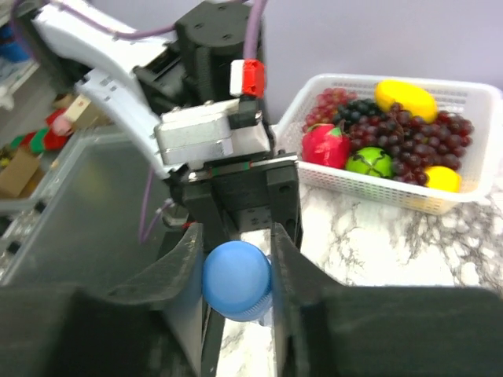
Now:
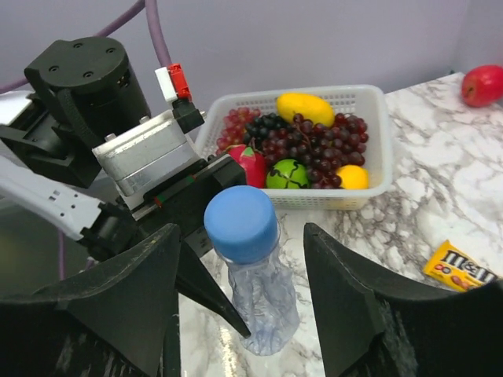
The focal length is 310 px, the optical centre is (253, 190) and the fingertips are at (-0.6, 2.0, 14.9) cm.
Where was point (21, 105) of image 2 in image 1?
[157, 52]
